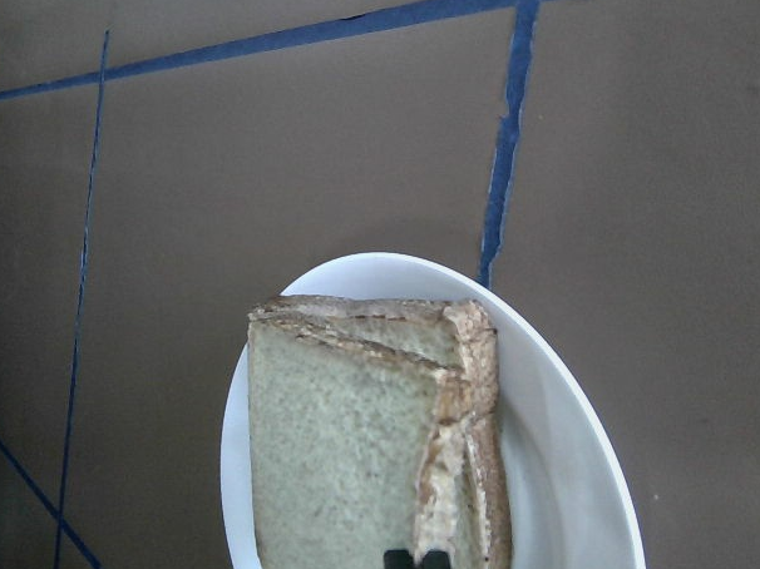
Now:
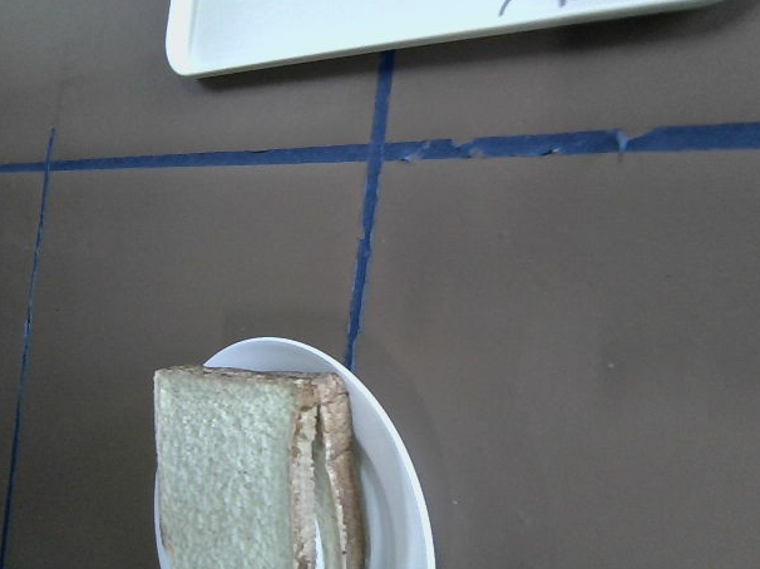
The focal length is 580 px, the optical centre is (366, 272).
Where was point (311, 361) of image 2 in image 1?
[438, 284]
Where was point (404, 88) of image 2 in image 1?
out of view
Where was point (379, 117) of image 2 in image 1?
out of view
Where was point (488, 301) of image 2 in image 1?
[724, 193]
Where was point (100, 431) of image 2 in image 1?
[161, 375]
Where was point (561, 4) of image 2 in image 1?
out of view
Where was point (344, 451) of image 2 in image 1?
[487, 414]
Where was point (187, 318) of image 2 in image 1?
[260, 241]
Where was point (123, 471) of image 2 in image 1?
[186, 421]
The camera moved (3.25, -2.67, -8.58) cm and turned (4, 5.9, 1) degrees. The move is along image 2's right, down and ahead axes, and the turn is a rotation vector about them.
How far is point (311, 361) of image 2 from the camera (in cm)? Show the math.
In image 1: (438, 284)
Lens distortion: small
With the camera's turn undone = (438, 284) rotated by (-4, -5.9, -1) degrees = (379, 324)
Parallax in x = 379 - 311 = 68 px
Pixels from centre = 379 - 366 = 13 px
Depth = (focal length * move right - pixels from centre * move ahead) / parallax = (580 * 3.25 - 13 * (-8.58)) / 68 = (1885 - (-111.54)) / 68 = 1996.54 / 68 = 29.4 cm
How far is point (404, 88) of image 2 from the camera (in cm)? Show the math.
In image 1: out of view, so can't triangulate
Estimated depth: about 31.1 cm
